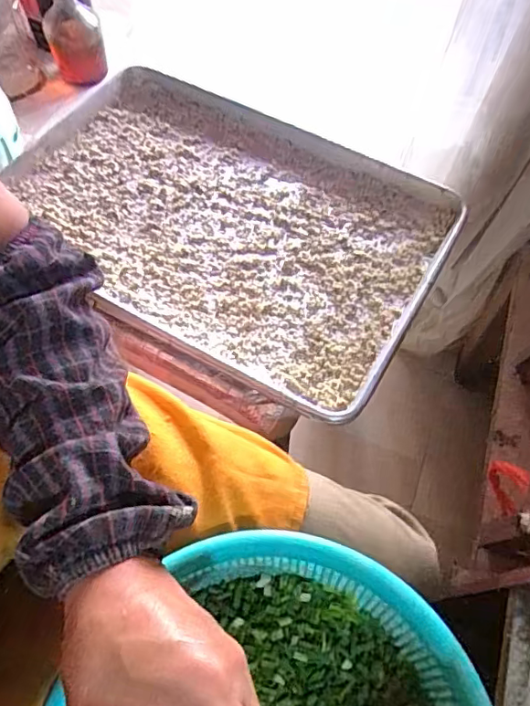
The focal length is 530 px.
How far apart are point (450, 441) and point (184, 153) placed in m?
0.69

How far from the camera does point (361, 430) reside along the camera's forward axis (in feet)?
3.48

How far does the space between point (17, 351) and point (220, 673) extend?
197mm

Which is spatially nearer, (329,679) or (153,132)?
(329,679)

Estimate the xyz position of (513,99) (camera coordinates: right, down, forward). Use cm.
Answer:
(37.4, -38.3, 79.8)

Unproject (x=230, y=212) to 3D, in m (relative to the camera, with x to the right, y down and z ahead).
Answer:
(-0.051, -0.209, 0.791)

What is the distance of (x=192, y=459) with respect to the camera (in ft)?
1.41

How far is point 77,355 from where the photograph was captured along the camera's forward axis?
32.6 cm

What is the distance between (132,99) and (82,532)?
90.1 centimetres

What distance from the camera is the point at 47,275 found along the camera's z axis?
1.064 ft

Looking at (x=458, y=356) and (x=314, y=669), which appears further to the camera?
(x=458, y=356)

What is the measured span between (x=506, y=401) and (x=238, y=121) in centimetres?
60.7

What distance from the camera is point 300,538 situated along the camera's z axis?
0.39 metres

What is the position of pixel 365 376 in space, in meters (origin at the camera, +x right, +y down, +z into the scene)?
(0.122, 0.029, 0.643)

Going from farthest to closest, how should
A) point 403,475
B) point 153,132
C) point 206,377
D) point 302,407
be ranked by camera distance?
1. point 403,475
2. point 153,132
3. point 206,377
4. point 302,407

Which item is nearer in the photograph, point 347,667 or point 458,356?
point 347,667

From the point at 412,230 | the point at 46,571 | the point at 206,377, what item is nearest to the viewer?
the point at 46,571

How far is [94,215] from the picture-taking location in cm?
78.9

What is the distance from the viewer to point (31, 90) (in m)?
1.78

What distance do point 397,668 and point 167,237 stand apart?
23.51 inches

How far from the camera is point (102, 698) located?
23.7 centimetres

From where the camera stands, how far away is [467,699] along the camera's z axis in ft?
1.12

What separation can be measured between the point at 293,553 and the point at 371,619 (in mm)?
83
